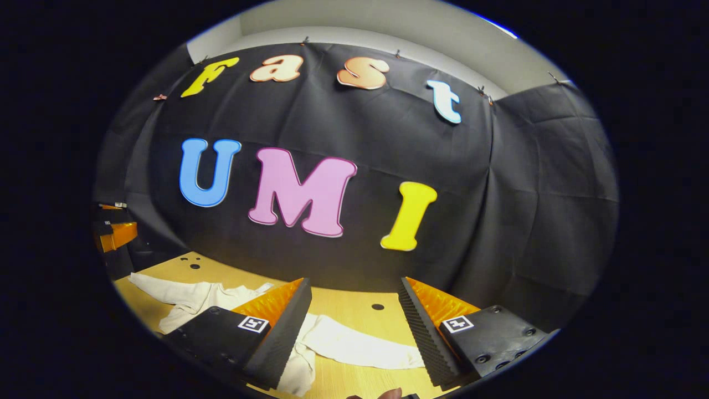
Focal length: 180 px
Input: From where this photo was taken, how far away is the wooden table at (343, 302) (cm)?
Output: 65.0 cm
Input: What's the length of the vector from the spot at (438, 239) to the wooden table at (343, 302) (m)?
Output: 0.526 m
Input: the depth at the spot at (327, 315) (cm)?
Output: 53.4 cm
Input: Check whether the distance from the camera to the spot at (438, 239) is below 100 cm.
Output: yes
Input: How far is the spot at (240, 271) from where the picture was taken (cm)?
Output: 67.1 cm
